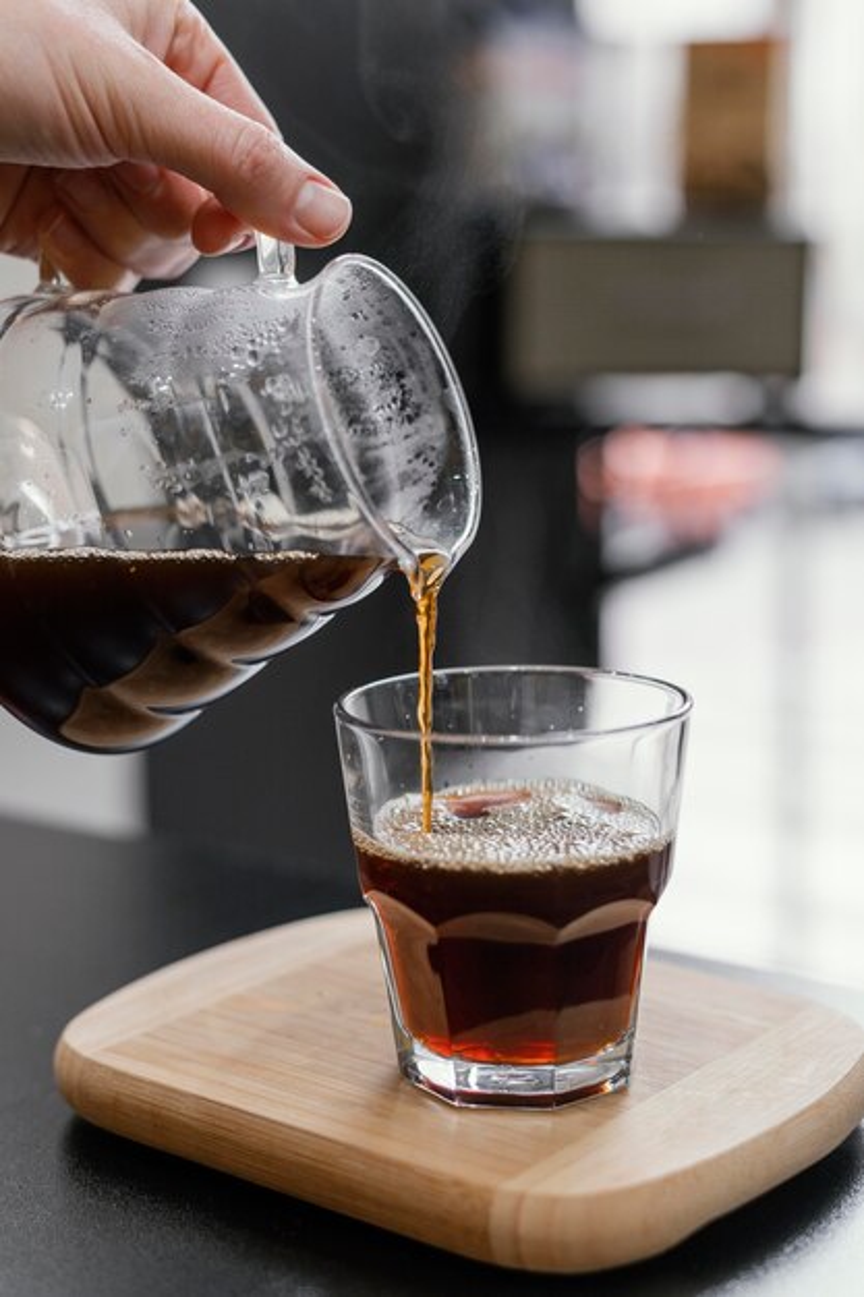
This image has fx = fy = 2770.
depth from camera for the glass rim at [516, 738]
59.5 cm
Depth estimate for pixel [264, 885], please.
80.2 cm
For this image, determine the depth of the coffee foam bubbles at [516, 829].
61.7 cm
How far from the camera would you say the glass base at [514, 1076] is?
61.6 cm
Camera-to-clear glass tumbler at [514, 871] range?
60.2 cm
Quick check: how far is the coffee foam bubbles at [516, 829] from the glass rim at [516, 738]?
3.1 cm
